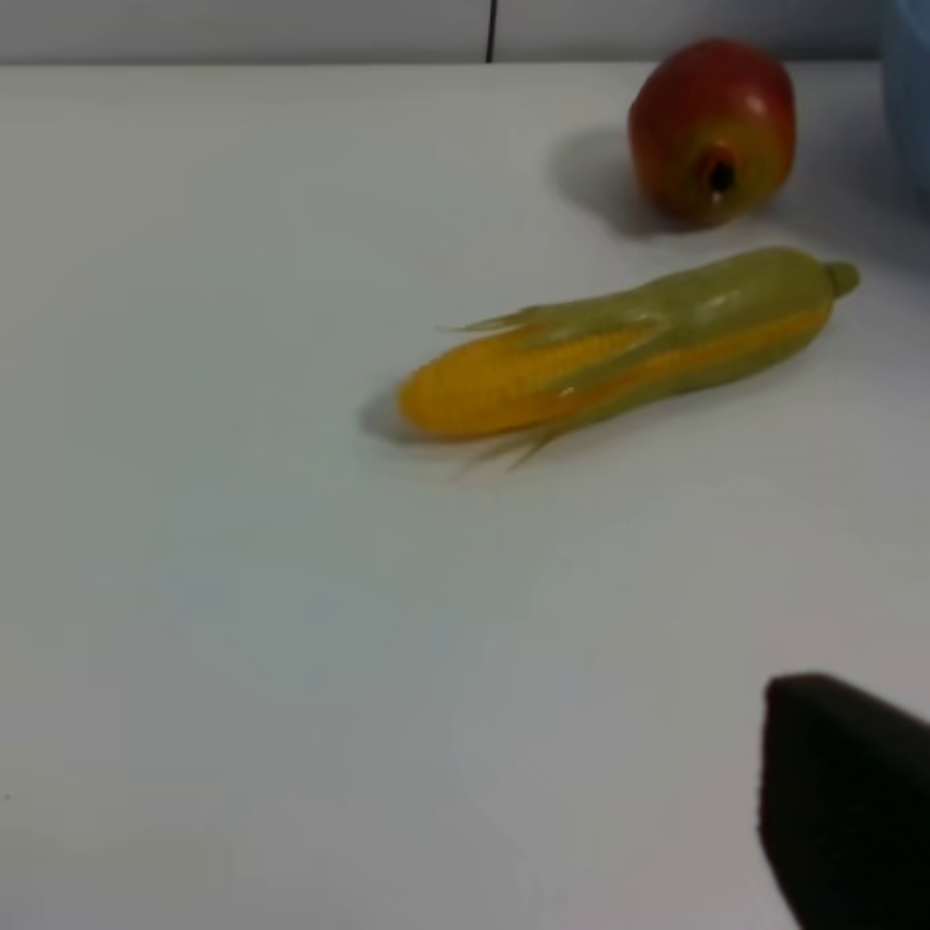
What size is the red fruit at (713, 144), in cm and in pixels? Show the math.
Real size ≈ 7.3 cm
Opposite edges: (713, 39), (713, 223)
Size in the image = 223 - 39 = 184 px
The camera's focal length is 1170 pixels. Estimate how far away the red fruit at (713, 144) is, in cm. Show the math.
Distance = focal length * real size / size in the image = 1170 * 7.3 / 184 = 46.4 cm
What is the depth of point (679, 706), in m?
0.37
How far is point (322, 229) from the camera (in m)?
0.52
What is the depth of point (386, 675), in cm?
37.4
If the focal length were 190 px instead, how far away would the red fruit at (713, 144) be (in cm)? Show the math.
Distance = focal length * real size / size in the image = 190 * 7.3 / 184 = 7.5 cm
